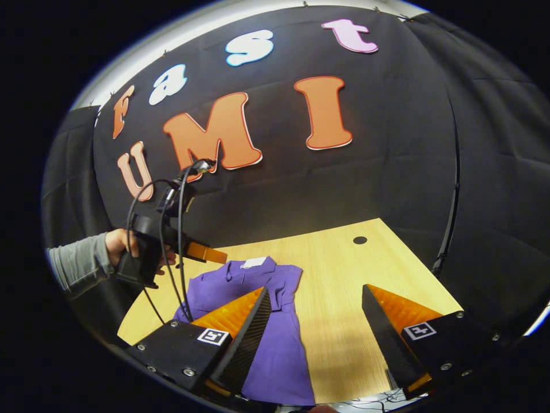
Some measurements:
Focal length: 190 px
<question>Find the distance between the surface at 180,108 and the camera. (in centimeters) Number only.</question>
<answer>52.0</answer>
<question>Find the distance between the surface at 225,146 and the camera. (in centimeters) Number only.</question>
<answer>58.5</answer>
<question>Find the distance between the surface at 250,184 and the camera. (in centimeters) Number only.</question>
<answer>66.5</answer>
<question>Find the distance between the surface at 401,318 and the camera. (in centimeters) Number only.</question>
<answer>7.0</answer>
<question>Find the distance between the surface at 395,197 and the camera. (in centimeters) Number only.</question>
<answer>62.7</answer>
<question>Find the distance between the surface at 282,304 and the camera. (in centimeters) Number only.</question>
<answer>41.0</answer>
